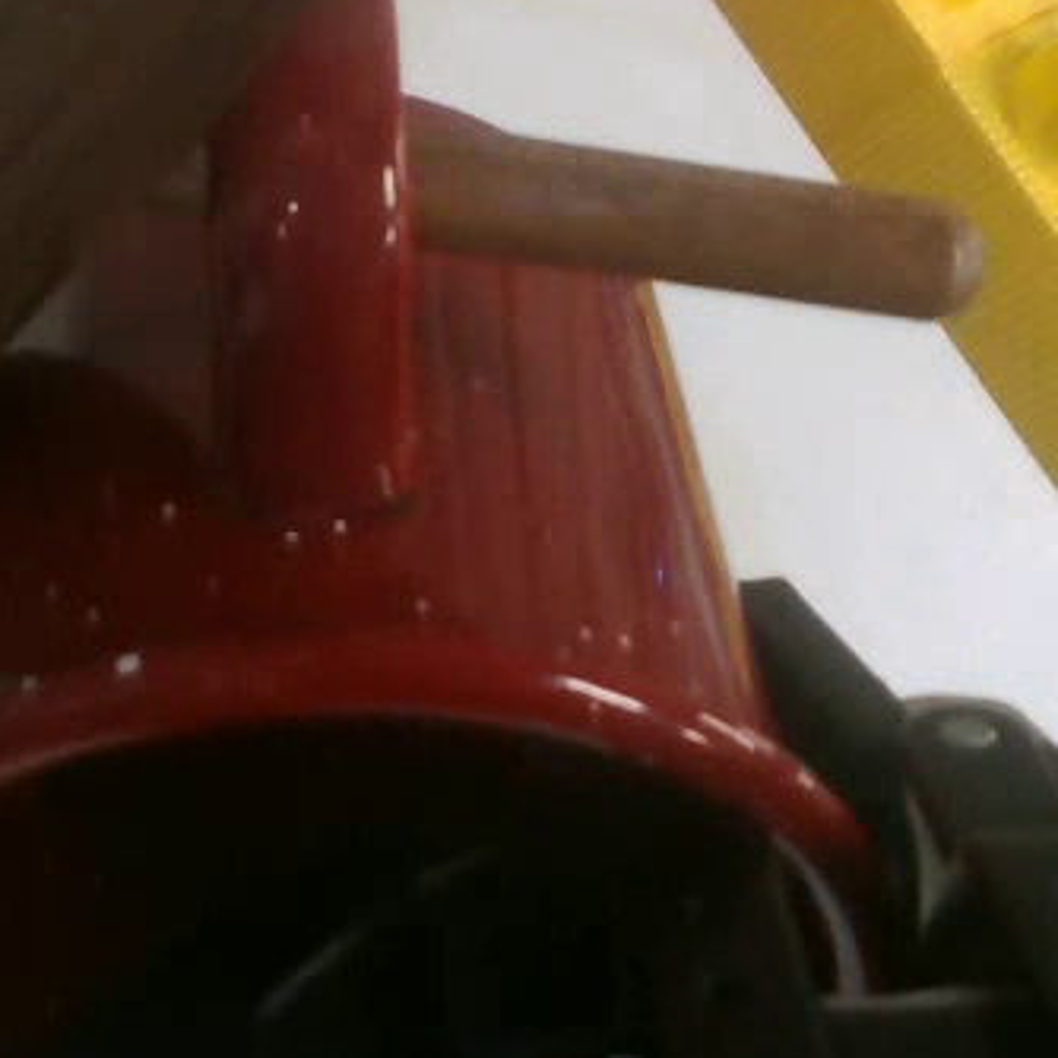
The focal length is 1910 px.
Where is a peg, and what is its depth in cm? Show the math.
Position in the image: (714, 226)
Edge pixels: (417, 181), (980, 269)
Size in the image = √((980 - 417)² + (269 - 181)²) = 570 px
Physical size ≈ 4.2 cm
Distance = focal length × physical size / size in the image = 1910 × 4.2 / 570 = 14.1 cm
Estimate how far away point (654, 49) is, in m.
0.445
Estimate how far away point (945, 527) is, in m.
0.421
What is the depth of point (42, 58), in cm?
13.0
